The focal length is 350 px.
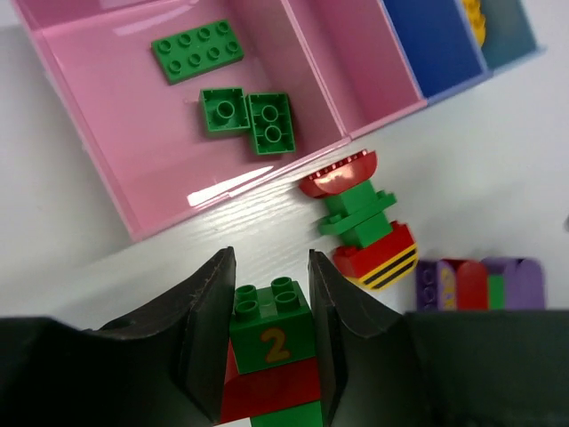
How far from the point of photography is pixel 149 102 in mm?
259

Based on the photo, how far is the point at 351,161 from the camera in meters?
0.28

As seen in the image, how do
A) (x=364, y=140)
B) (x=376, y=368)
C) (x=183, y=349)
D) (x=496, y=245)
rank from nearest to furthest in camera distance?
1. (x=376, y=368)
2. (x=183, y=349)
3. (x=364, y=140)
4. (x=496, y=245)

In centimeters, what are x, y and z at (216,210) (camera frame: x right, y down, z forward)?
(-5.6, -0.3, 27.3)

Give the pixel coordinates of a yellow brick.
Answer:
(476, 19)

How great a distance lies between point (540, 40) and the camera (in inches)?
16.38

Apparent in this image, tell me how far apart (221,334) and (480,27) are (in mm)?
362

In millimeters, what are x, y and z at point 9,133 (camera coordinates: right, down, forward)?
(-187, -54, 232)

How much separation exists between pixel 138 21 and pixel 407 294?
322 mm

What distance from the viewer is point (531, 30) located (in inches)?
12.03

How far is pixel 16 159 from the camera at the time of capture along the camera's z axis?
23.2 cm

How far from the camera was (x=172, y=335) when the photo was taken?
0.219 ft

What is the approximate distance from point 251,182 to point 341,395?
159 millimetres

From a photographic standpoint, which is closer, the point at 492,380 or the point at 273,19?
the point at 492,380

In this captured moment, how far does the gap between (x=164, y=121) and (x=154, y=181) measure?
0.05 m

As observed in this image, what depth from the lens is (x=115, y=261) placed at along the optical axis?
0.25 metres

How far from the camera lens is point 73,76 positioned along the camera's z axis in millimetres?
243

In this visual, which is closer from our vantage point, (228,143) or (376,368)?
(376,368)
